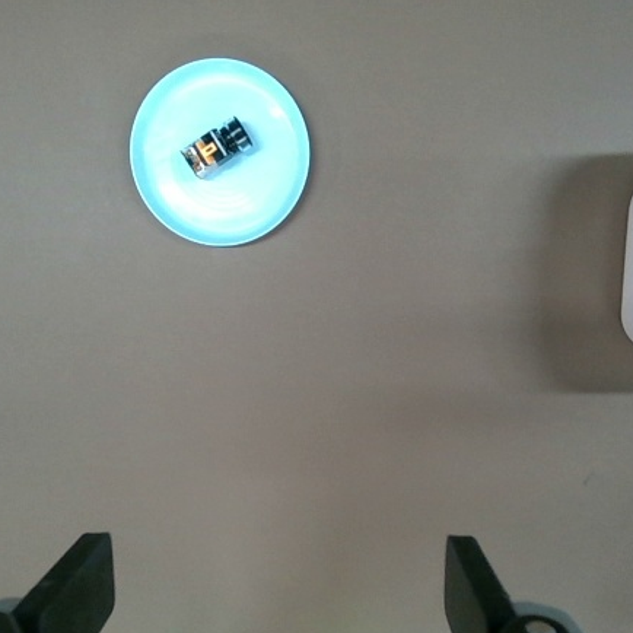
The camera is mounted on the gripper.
**Question:** I'm about to grab the blue plate. How wide is it? Use cm. Return JSON.
**Answer:** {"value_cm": 18.5}

